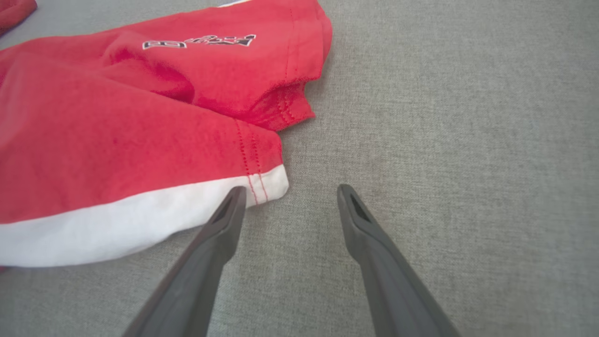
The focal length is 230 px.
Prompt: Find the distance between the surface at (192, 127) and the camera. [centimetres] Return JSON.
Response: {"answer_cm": 11.0}

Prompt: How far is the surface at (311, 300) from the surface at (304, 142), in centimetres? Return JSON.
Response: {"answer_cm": 8.4}

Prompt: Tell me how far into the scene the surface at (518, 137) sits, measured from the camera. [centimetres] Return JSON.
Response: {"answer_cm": 11.6}

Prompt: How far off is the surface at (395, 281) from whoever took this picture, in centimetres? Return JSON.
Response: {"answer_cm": 6.4}

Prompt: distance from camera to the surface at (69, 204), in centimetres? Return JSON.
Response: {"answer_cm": 10.1}

